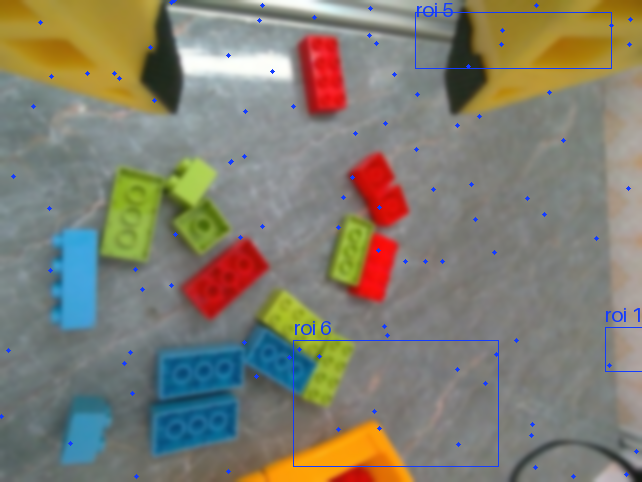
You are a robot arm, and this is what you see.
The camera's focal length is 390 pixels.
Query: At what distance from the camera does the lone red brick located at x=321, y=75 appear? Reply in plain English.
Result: It's about 34.9 centimetres away.
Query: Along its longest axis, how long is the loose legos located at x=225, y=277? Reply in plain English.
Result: My estimate is 6.5 centimetres.
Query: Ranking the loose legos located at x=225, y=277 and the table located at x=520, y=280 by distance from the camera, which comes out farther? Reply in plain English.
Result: The table, by depth.
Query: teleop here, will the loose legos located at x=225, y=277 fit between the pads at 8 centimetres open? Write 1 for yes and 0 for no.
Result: 1
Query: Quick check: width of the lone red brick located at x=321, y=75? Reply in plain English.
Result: I'd say 3.7 centimetres.
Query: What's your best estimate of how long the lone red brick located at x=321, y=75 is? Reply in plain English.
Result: 6.7 centimetres.
